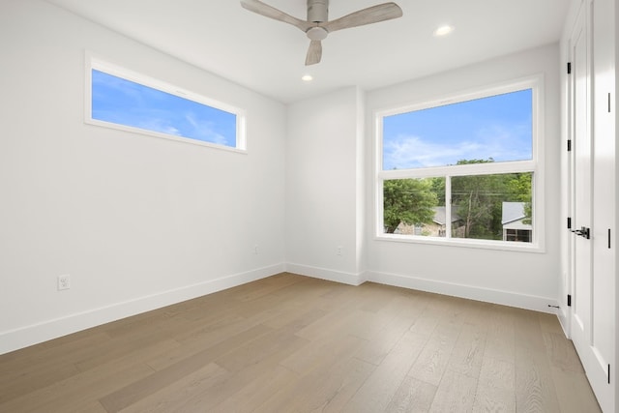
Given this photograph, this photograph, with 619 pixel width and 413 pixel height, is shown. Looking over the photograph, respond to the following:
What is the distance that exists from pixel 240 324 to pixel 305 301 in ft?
2.83

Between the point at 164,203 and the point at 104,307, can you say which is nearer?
the point at 104,307

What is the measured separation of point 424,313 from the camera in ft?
9.62

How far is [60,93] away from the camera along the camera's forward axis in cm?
244

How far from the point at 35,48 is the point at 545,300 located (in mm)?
5114

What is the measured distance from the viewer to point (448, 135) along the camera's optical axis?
3637 mm

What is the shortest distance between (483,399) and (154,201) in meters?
3.20

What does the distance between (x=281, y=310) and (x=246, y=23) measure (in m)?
2.78

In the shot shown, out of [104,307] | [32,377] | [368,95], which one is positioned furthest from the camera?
[368,95]

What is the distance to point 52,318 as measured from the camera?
239cm

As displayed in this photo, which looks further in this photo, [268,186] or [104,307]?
[268,186]

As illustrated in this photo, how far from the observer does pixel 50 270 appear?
7.84 ft

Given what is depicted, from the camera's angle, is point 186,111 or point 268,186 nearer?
point 186,111

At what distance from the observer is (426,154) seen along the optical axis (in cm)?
379

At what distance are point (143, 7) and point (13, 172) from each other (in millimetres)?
1662

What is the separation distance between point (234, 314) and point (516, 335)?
2.55 meters

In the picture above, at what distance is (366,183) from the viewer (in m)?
4.18

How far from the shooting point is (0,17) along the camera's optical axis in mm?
2150

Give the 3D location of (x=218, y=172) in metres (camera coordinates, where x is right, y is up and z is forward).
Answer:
(-1.17, 0.43, 3.72)

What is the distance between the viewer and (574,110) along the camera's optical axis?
2.26 meters

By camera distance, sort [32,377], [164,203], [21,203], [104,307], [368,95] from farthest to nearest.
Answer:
1. [368,95]
2. [164,203]
3. [104,307]
4. [21,203]
5. [32,377]

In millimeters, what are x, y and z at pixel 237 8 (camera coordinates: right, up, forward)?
(-599, 1647, 2412)

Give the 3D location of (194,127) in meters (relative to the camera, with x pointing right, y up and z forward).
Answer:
(-1.40, 0.97, 3.55)
